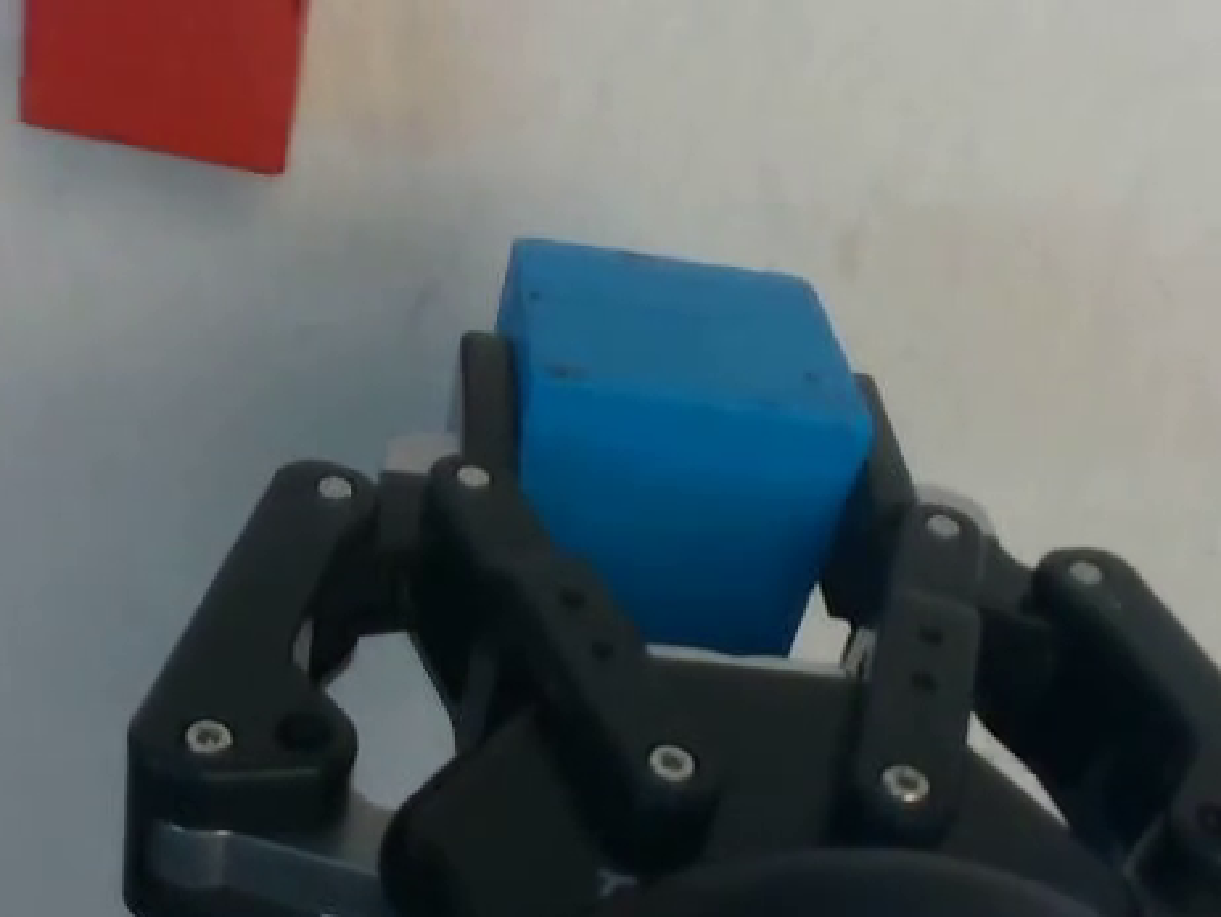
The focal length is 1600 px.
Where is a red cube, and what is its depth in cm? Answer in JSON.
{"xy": [167, 72], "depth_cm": 29.2}
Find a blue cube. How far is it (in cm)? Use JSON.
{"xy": [677, 429], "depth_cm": 20.7}
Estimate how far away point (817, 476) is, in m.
0.211
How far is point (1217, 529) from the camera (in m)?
0.409
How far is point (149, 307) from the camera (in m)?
0.368
